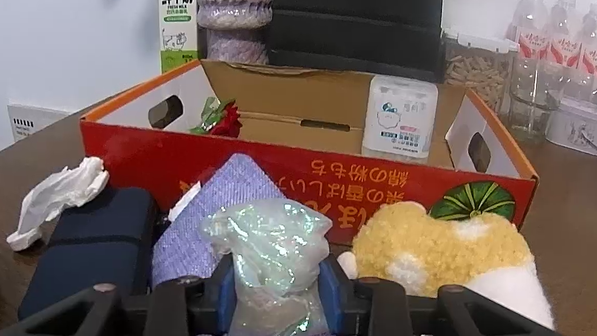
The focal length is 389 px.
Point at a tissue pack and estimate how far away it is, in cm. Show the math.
Pixel: (402, 120)
Opposite edges: (366, 113), (434, 124)
Size in pixels = √((434 − 366)² + (124 − 113)²) = 69 px
Actual size ≈ 6.4 cm
Distance = focal length × actual size / size in pixels = 389 × 6.4 / 69 = 36.1 cm
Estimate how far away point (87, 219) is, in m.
0.230
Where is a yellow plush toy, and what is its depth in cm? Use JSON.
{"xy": [440, 248], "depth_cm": 18.3}
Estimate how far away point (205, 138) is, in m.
0.247
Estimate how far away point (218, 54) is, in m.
0.633
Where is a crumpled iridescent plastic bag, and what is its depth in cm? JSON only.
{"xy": [271, 263], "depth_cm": 13.7}
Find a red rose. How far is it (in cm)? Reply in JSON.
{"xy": [227, 120], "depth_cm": 37.4}
